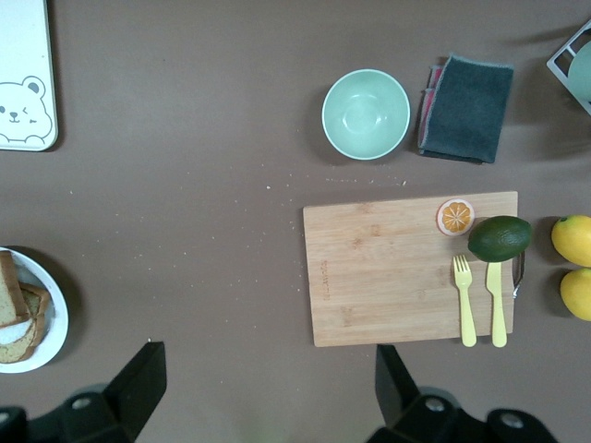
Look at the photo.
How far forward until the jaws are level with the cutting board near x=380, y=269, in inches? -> Roughly 15.6 in ahead of the tips.
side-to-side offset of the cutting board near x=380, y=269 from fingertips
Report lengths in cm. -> Roughly 14.6 cm to the right.
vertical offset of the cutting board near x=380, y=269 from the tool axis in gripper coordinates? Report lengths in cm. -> Shift 6.1 cm down.
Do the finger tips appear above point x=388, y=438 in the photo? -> Yes.
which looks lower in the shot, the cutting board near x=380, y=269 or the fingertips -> In the shot, the fingertips appear lower than the cutting board near x=380, y=269.
